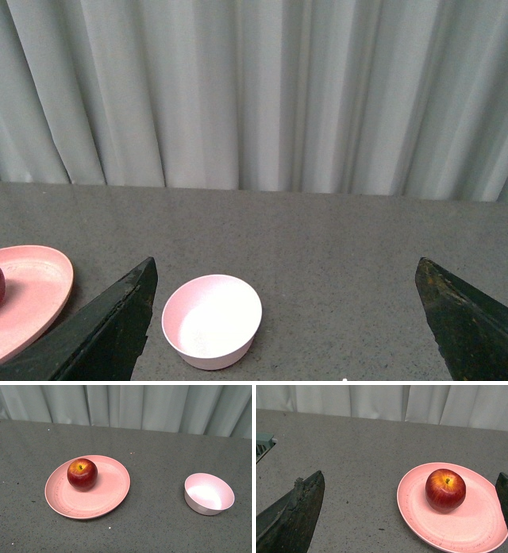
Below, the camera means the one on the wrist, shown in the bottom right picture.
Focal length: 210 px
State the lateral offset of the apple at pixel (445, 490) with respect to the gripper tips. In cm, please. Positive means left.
-9.5

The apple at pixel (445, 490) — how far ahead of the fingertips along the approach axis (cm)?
20.9

